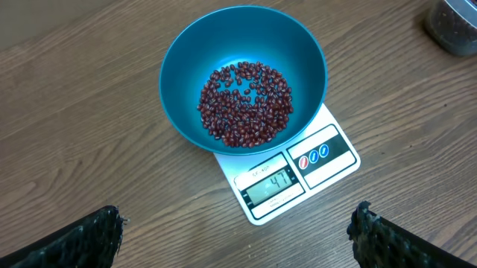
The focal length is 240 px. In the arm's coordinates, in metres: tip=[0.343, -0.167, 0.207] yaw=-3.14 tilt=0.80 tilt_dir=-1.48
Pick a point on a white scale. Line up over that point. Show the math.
White scale: at (276, 178)
Where the gripper would land: (252, 219)
Error right in the image ≈ 0.028 m
Error up in the image ≈ 0.047 m
Image right, in the arm's axes = (cos(yaw), sin(yaw)) = (cos(-3.14), sin(-3.14)) = (-1.000, -0.002)
Image up, in the arm's axes = (-sin(yaw), cos(yaw)) = (0.002, -1.000)
Move = error right * image right + error up * image up = 0.028 * (-1.000, -0.002) + 0.047 * (0.002, -1.000) = (-0.028, -0.047) m
Goal = tip + move = (0.343, -0.167) + (-0.028, -0.047) = (0.315, -0.214) m
Length of the move = sqrt((-0.028)^2 + (-0.047)^2) = 0.055 m
Lined up before moving (within 0.02 m)? 0.055 >= 0.02, so no
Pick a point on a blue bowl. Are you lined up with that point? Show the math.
Blue bowl: at (250, 33)
Where the gripper would land: (252, 219)
Error right in the image ≈ 0.001 m
Error up in the image ≈ 0.211 m
Image right, in the arm's axes = (cos(yaw), sin(yaw)) = (cos(-3.14), sin(-3.14)) = (-1.000, -0.002)
Image up, in the arm's axes = (-sin(yaw), cos(yaw)) = (0.002, -1.000)
Move = error right * image right + error up * image up = 0.001 * (-1.000, -0.002) + 0.211 * (0.002, -1.000) = (-0.001, -0.211) m
Goal = tip + move = (0.343, -0.167) + (-0.001, -0.211) = (0.342, -0.378) m
Length of the move = sqrt((-0.001)^2 + (-0.211)^2) = 0.211 m
Lined up (within 0.02 m)? 0.211 >= 0.02, so no
